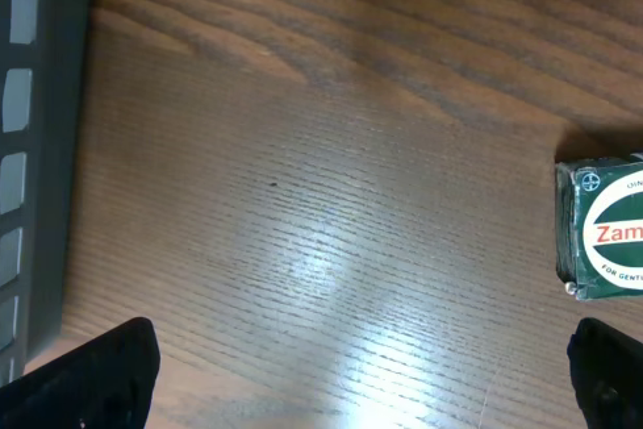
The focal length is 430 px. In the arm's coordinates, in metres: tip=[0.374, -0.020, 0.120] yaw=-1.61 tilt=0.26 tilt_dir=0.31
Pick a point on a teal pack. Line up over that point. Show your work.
Teal pack: pixel (638, 203)
Going straight down, the gripper lands at: (379, 207)
Gap right in the image ≈ 0.114 m
Gap up in the image ≈ 0.012 m
Image right, in the arm's axes = (cos(yaw), sin(yaw)) = (cos(-1.61), sin(-1.61)) = (-0.039, -0.999)
Image up, in the arm's axes = (-sin(yaw), cos(yaw)) = (0.999, -0.039)
Move = gap right · image right + gap up · image up = 0.114 · (-0.039, -0.999) + 0.012 · (0.999, -0.039) = (0.008, -0.114) m
Goal = tip + move = (0.374, -0.020) + (0.008, -0.114) = (0.382, -0.134) m
Length of the move = √(0.008² + (-0.114)²) = 0.114 m
Lined up already (within 0.02 m)? 0.114 ≥ 0.02, so no
